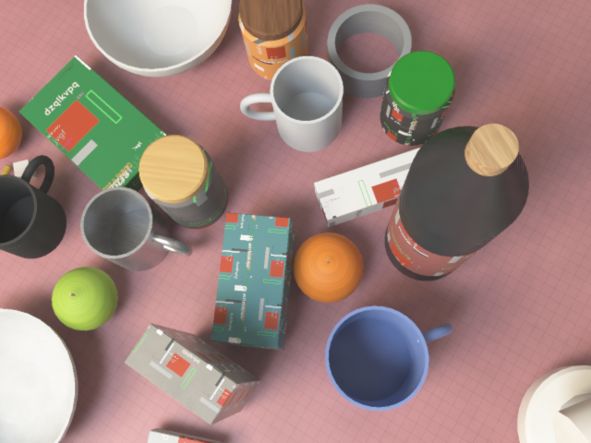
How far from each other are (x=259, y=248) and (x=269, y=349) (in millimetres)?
125

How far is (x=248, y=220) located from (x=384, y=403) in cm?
21.9

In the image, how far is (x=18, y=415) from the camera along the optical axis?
0.691m

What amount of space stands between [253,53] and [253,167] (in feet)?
0.416

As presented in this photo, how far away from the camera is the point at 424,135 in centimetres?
70.4

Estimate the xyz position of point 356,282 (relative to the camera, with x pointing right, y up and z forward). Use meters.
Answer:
(0.062, -0.063, 0.661)

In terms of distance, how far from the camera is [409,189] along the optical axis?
0.489m

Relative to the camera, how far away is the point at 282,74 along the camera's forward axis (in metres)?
0.683

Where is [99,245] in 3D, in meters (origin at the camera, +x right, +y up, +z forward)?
(-0.210, -0.025, 0.684)

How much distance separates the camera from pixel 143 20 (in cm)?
78.9

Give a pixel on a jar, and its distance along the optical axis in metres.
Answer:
(272,33), 0.661 metres

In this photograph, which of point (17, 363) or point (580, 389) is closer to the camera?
point (580, 389)

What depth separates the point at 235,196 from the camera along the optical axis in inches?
29.02

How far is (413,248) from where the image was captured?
1.901 feet

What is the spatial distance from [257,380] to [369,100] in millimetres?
342

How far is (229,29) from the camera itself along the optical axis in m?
0.785

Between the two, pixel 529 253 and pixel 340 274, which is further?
pixel 529 253

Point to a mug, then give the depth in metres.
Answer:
(303, 101), 0.754 metres
